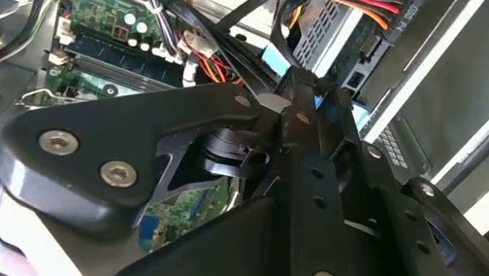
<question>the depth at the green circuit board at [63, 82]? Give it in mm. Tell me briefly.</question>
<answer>Close to 311mm.</answer>
